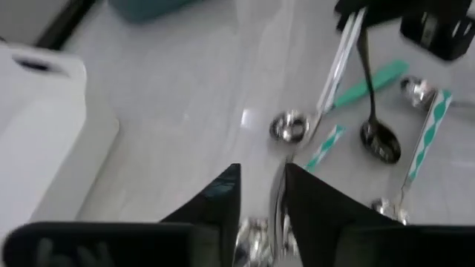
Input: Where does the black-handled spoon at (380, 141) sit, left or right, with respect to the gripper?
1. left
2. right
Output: 2
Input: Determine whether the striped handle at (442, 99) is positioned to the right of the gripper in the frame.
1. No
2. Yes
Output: 2
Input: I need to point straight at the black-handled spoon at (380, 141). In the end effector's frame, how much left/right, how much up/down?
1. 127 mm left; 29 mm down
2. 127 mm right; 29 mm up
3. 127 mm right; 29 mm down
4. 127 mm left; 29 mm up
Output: 3
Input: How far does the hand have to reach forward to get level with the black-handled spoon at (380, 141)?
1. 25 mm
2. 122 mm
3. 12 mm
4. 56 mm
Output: 2
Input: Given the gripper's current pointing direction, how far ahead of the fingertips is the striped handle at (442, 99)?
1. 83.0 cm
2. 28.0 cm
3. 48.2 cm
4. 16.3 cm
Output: 4
